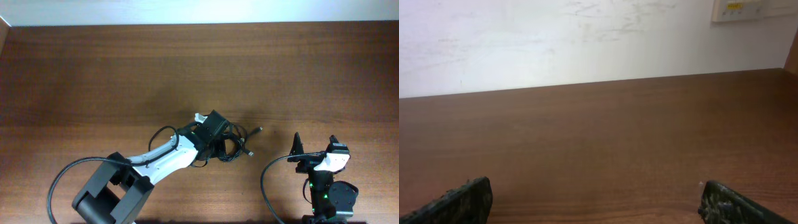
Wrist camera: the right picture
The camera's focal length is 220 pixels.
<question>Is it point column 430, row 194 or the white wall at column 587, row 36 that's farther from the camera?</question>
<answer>The white wall at column 587, row 36</answer>
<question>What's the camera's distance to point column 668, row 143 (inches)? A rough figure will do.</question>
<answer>About 15 inches</answer>
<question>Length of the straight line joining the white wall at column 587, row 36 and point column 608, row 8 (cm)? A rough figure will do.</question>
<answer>About 9 centimetres</answer>
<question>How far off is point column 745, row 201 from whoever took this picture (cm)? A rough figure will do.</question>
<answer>About 7 centimetres</answer>
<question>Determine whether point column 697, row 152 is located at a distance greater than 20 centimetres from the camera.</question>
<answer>Yes</answer>
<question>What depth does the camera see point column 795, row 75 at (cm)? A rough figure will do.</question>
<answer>About 57 centimetres</answer>
